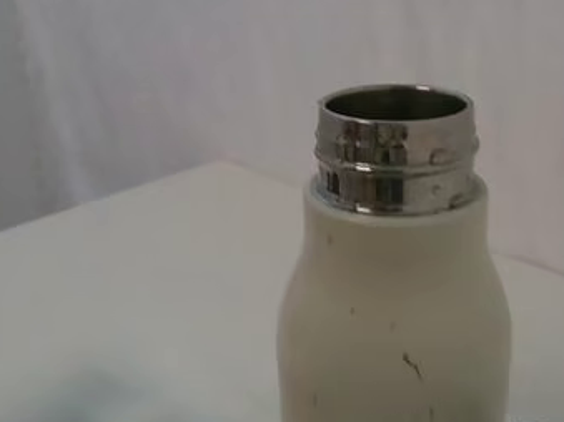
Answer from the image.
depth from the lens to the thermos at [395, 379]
14.4 cm
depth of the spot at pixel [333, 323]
14.6 cm
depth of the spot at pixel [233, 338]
46.8 cm
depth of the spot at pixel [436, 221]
13.8 cm
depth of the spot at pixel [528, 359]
41.7 cm
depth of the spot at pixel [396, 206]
13.8 cm
